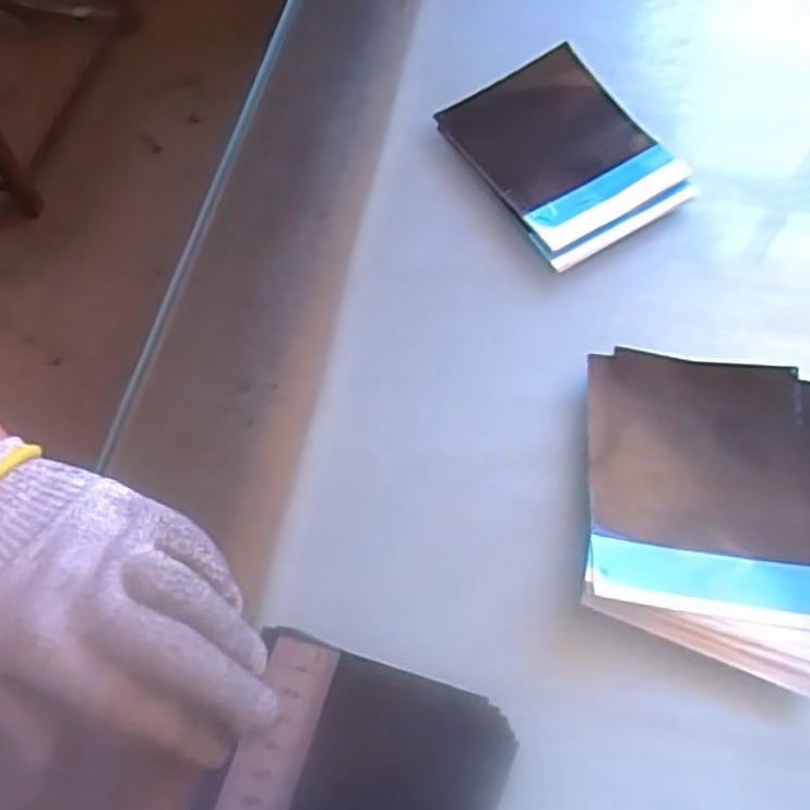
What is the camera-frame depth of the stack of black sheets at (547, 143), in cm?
49.2
